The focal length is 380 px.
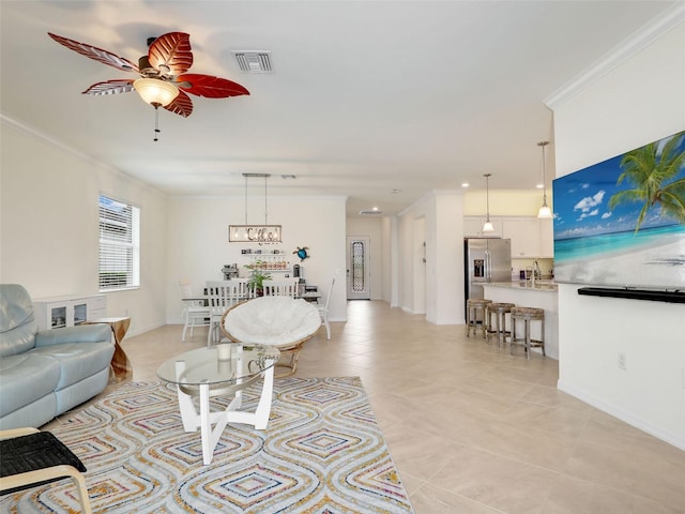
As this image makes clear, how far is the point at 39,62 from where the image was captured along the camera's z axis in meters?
2.73

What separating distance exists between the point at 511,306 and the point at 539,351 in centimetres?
69

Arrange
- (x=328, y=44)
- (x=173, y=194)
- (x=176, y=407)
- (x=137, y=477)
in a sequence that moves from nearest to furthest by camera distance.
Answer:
(x=137, y=477) < (x=328, y=44) < (x=176, y=407) < (x=173, y=194)

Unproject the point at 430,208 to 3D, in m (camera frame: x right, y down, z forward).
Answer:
(1.79, -0.99, 7.68)

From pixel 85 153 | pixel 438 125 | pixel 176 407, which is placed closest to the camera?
pixel 176 407

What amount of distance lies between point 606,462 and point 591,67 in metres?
2.73

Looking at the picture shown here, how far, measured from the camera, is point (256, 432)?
2594mm

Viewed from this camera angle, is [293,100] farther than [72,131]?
No

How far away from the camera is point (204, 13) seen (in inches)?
87.0

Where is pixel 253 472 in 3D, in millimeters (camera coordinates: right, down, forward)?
(-494, 1192, 2090)

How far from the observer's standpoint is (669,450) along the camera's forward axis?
2299 millimetres

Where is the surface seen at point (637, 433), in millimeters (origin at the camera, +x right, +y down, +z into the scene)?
(1980, 1182, 2539)

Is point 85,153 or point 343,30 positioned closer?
point 343,30

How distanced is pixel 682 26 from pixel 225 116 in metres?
3.49

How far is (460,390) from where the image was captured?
3461 mm

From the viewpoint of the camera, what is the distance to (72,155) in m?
4.69

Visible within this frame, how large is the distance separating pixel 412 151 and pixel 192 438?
155 inches

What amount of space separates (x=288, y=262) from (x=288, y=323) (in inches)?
146

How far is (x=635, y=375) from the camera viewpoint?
104 inches

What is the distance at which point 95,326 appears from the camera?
3463mm

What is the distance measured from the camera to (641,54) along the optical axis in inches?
100

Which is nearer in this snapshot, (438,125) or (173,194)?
(438,125)

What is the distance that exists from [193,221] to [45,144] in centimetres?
355
